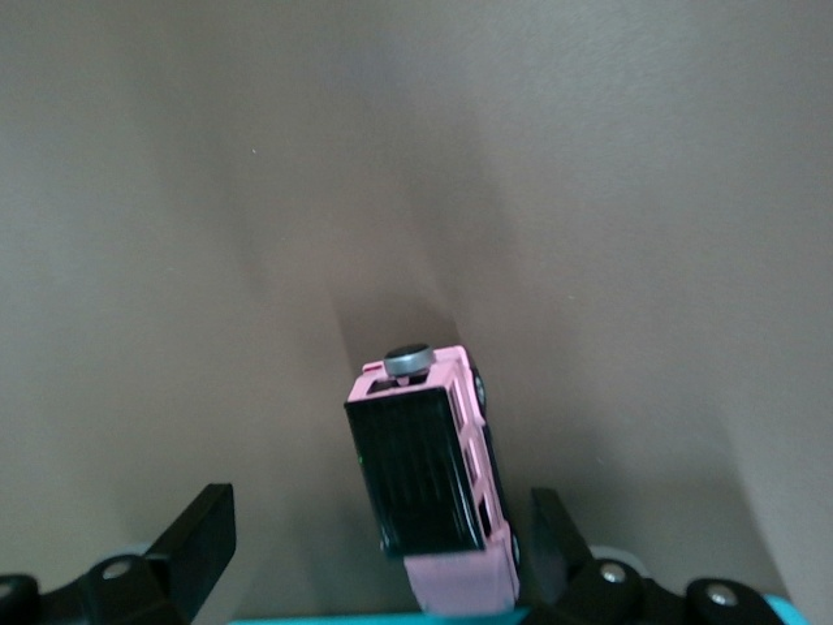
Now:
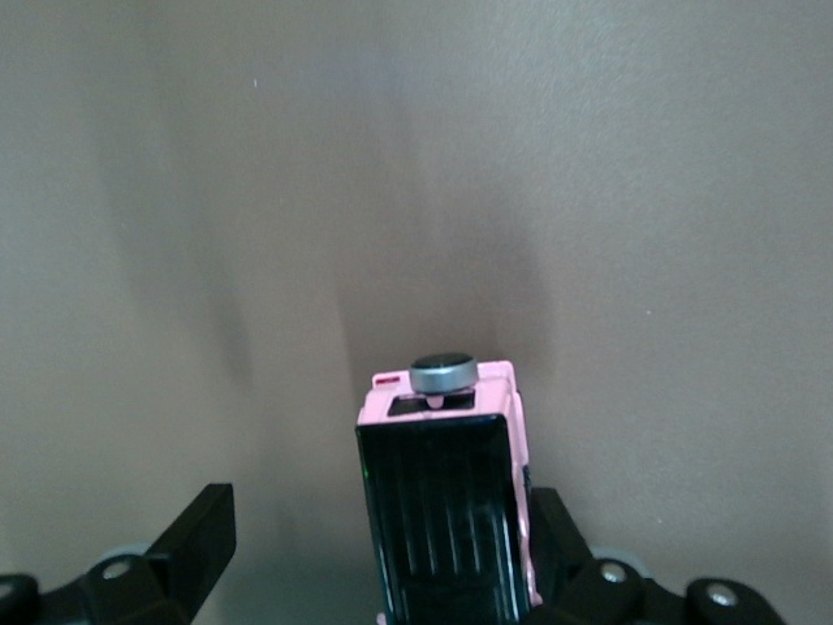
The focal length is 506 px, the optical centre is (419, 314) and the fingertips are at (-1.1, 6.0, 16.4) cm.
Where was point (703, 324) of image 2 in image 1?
[613, 304]
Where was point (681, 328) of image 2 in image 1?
[596, 308]
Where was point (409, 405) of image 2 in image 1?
[383, 385]
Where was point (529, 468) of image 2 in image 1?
[489, 427]
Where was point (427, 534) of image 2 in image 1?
[401, 477]
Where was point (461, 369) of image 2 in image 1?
[419, 355]
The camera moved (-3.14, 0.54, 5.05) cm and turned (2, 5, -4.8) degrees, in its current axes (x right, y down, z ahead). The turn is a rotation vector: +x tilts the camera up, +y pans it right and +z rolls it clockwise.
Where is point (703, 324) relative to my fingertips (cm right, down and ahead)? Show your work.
Same point in image 1: (613, 304)
Lens distortion: small
Corrected for the turn = (613, 304) rotated by (-2, -5, 4.8) degrees = (563, 336)
Disparity in x = 563 - 703 = -140 px
Pixels from centre = 563 - 419 = 144 px
Depth = (focal length * move right - pixels from centre * move ahead) / disparity = (506 * (-3.14) - 144 * 5.05) / (-140) = (-1588.84 - 727.2) / (-140) = -2316.04 / (-140) = 16.5 cm
Right of the camera = (x - centre x) * depth / focal length = (703 - 419) * 16.5 / 506 = 9.3 cm
Down from the camera = (y - centre y) * depth / focal length = (324 - 314) * 16.5 / 506 = 0.3 cm
From the fingertips = (right, down, depth) - fingertips = (9.3, 0.3, 16.5) - (-1.1, 6.0, 16.4) = (10.4, -5.7, 0.1) cm
Between the fingers? no
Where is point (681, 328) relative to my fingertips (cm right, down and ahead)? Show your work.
Same point in image 1: (596, 308)
Lens distortion: small
Corrected for the turn = (596, 308) rotated by (-2, -5, 4.8) degrees = (547, 338)
Disparity in x = 547 - 681 = -134 px
Pixels from centre = 547 - 419 = 128 px
Depth = (focal length * move right - pixels from centre * move ahead) / disparity = (506 * (-3.14) - 128 * 5.05) / (-134) = (-1588.84 - 646.4) / (-134) = -2235.24 / (-134) = 16.7 cm
Right of the camera = (x - centre x) * depth / focal length = (681 - 419) * 16.7 / 506 = 8.6 cm
Down from the camera = (y - centre y) * depth / focal length = (328 - 314) * 16.7 / 506 = 0.5 cm
From the fingertips = (right, down, depth) - fingertips = (8.6, 0.5, 16.7) - (-1.1, 6.0, 16.4) = (9.7, -5.5, 0.3) cm
Between the fingers? no
